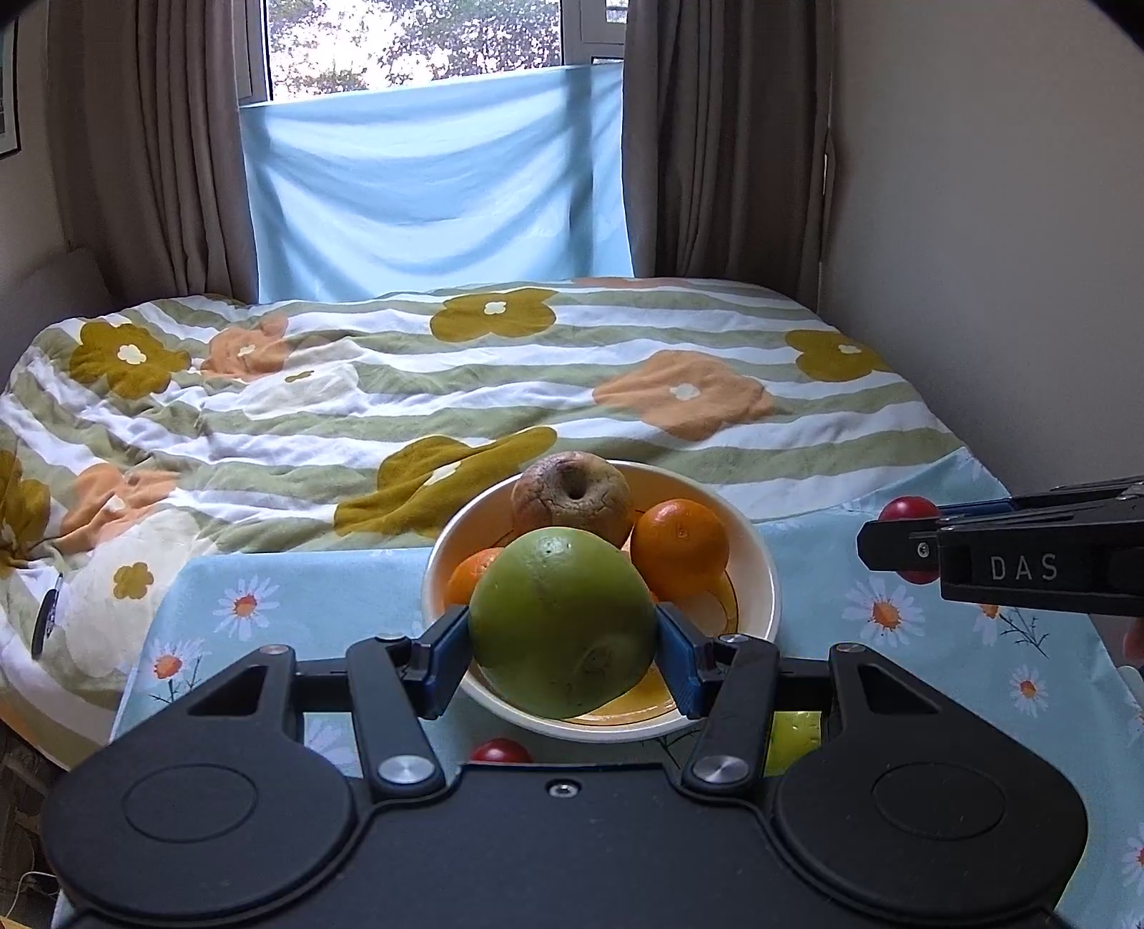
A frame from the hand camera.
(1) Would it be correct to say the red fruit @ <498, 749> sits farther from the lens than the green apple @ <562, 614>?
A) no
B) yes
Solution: B) yes
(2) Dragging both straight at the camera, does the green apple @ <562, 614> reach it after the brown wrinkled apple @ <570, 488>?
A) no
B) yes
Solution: A) no
